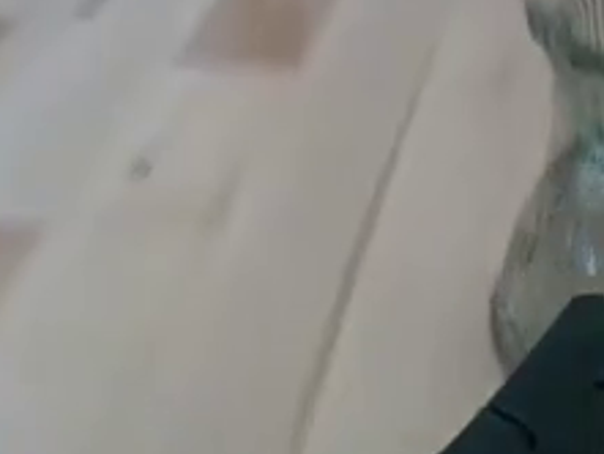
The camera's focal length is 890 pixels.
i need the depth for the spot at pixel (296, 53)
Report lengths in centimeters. 30.6 cm.
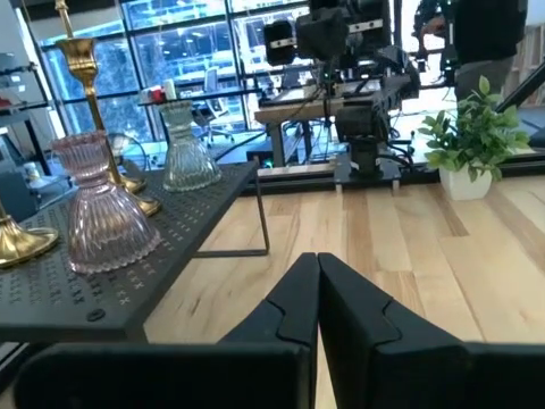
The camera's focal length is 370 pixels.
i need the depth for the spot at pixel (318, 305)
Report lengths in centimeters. 7.9 cm.
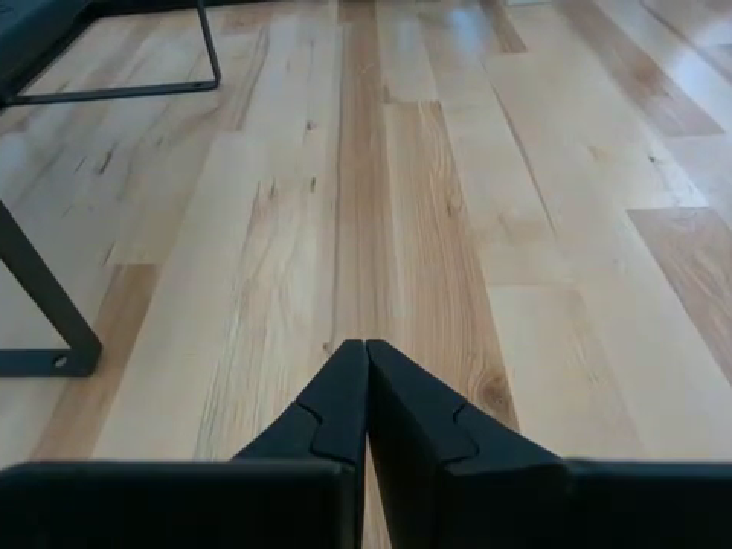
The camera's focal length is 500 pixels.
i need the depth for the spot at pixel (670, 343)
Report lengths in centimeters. 23.6 cm.
